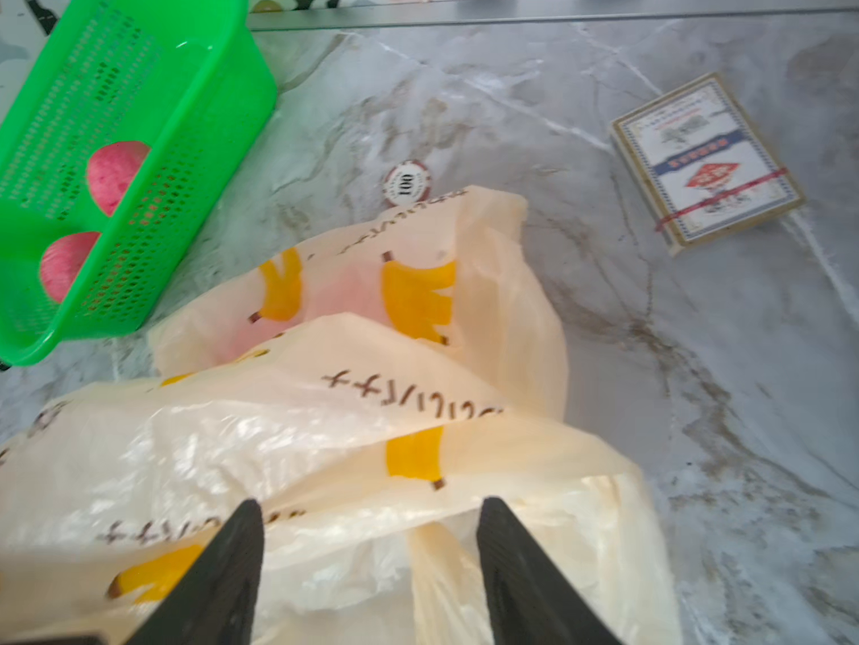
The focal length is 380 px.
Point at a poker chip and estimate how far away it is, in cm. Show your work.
Pixel: (408, 179)
Endpoints: (383, 192), (429, 173)
Apparent span = sqrt((429 - 383)^2 + (192 - 173)^2) = 50 px
True span ≈ 4.1 cm
Depth = focal length * true span / apparent span = 380 * 4.1 / 50 = 31.2 cm
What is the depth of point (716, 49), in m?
0.247
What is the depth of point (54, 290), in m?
0.362
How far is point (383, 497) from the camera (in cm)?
14.0
